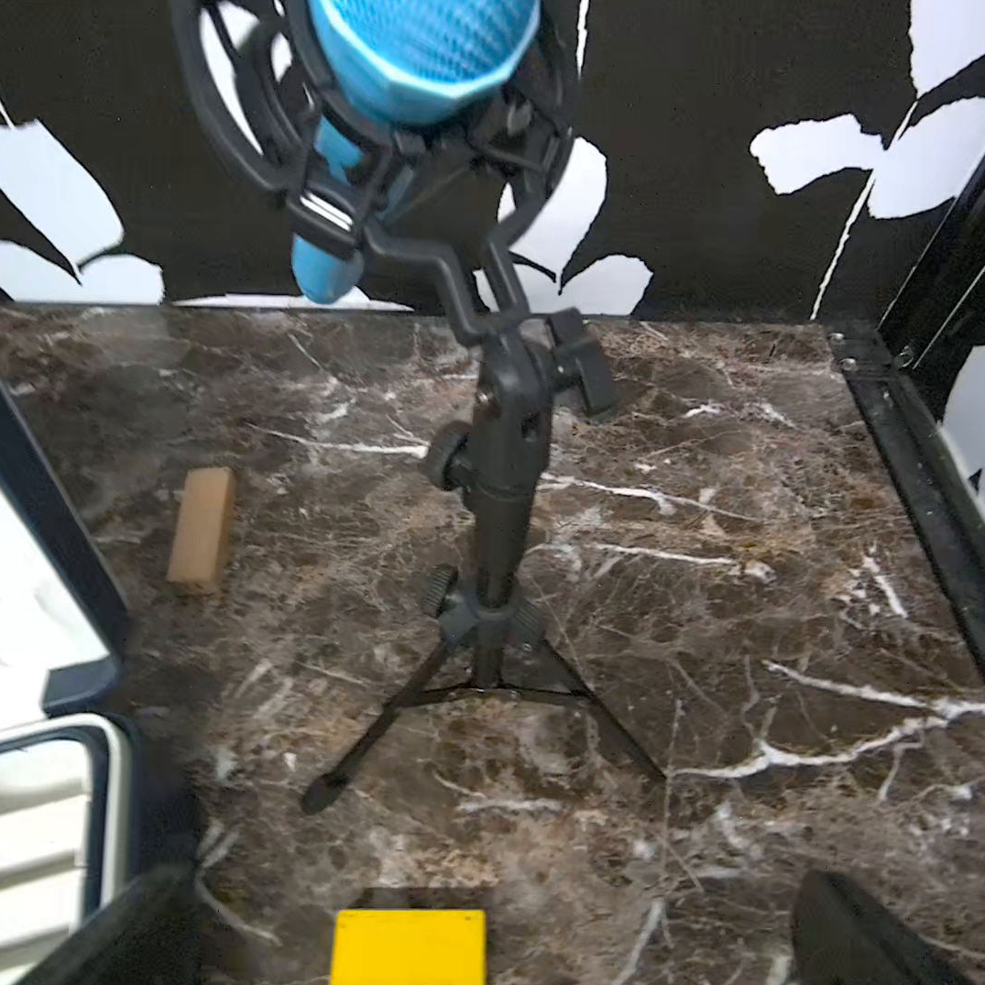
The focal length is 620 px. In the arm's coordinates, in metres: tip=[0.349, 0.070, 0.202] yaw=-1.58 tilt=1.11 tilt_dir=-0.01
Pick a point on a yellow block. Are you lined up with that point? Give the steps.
Yellow block: pixel (405, 954)
Where the gripper would land, going straight down: (483, 982)
Error right in the image ≈ -0.030 m
Error up in the image ≈ 0.009 m
Image right, in the arm's axes = (cos(yaw), sin(yaw)) = (cos(-1.58), sin(-1.58)) = (-0.009, -1.000)
Image up, in the arm's axes = (-sin(yaw), cos(yaw)) = (1.000, -0.009)
Move = error right × image right + error up × image up = -0.030 × (-0.009, -1.000) + 0.009 × (1.000, -0.009) = (0.009, 0.030) m
Goal = tip + move = (0.349, 0.070) + (0.009, 0.030) = (0.358, 0.100) m
Length of the move = √(0.009² + 0.030²) = 0.031 m
Lined up (within 0.02 m)? 0.031 ≥ 0.02, so no
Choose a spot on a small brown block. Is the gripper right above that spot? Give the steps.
Small brown block: pixel (210, 488)
Where the gripper would land, going straight down: (483, 982)
Error right in the image ≈ -0.162 m
Error up in the image ≈ 0.222 m
Image right, in the arm's axes = (cos(yaw), sin(yaw)) = (cos(-1.58), sin(-1.58)) = (-0.009, -1.000)
Image up, in the arm's axes = (-sin(yaw), cos(yaw)) = (1.000, -0.009)
Move = error right × image right + error up × image up = -0.162 × (-0.009, -1.000) + 0.222 × (1.000, -0.009) = (0.223, 0.160) m
Goal = tip + move = (0.349, 0.070) + (0.223, 0.160) = (0.572, 0.230) m
Length of the move = √(0.223² + 0.160²) = 0.274 m
Lined up (within 0.02 m)? 0.274 ≥ 0.02, so no
